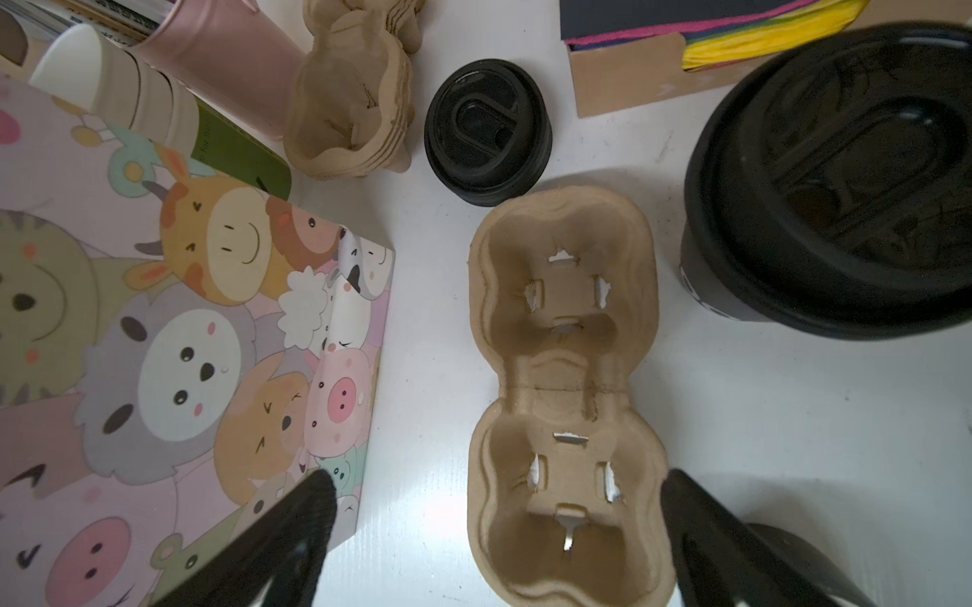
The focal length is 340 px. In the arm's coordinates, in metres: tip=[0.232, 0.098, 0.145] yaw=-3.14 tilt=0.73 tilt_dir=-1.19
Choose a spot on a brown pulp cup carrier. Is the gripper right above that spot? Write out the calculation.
Brown pulp cup carrier: pixel (568, 393)
Spot straight below the gripper: (551, 430)
Error right in the image ~ 0.011 m
Error up in the image ~ 0.019 m
Image right, in the arm's axes = (cos(yaw), sin(yaw)) = (cos(-3.14), sin(-3.14)) = (-1.000, -0.002)
Image up, in the arm's axes = (-sin(yaw), cos(yaw)) = (0.002, -1.000)
Move = error right * image right + error up * image up = 0.011 * (-1.000, -0.002) + 0.019 * (0.002, -1.000) = (-0.011, -0.019) m
Goal = tip + move = (0.232, 0.098) + (-0.011, -0.019) = (0.221, 0.079) m
Length of the move = sqrt((-0.011)**2 + (-0.019)**2) = 0.022 m
Lined up (within 0.02 m)? 0.022 >= 0.02, so no
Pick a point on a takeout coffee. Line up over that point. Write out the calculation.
Takeout coffee: pixel (836, 210)
Spot straight below the gripper: (551, 430)
Error right in the image ~ 0.096 m
Error up in the image ~ 0.072 m
Image right, in the arm's axes = (cos(yaw), sin(yaw)) = (cos(-3.14), sin(-3.14)) = (-1.000, -0.002)
Image up, in the arm's axes = (-sin(yaw), cos(yaw)) = (0.002, -1.000)
Move = error right * image right + error up * image up = 0.096 * (-1.000, -0.002) + 0.072 * (0.002, -1.000) = (-0.096, -0.072) m
Goal = tip + move = (0.232, 0.098) + (-0.096, -0.072) = (0.136, 0.026) m
Length of the move = sqrt((-0.096)**2 + (-0.072)**2) = 0.120 m
Lined up to begin with (within 0.02 m)? 0.120 >= 0.02, so no
